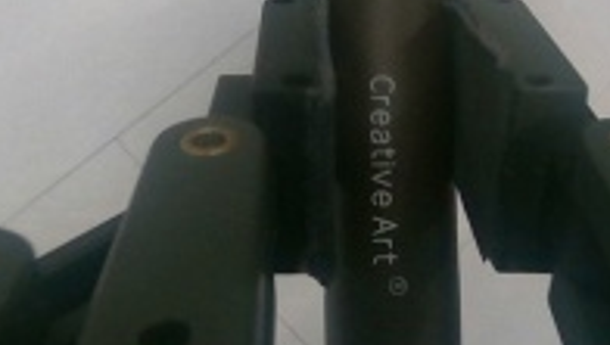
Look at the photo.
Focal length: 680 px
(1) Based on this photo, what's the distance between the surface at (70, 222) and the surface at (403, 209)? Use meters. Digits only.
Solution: 0.119
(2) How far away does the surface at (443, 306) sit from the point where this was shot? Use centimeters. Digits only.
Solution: 10.3
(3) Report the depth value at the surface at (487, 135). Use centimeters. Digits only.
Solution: 8.8
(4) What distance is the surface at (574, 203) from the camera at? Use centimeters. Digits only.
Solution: 7.8
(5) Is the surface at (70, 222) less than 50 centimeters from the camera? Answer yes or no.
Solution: yes
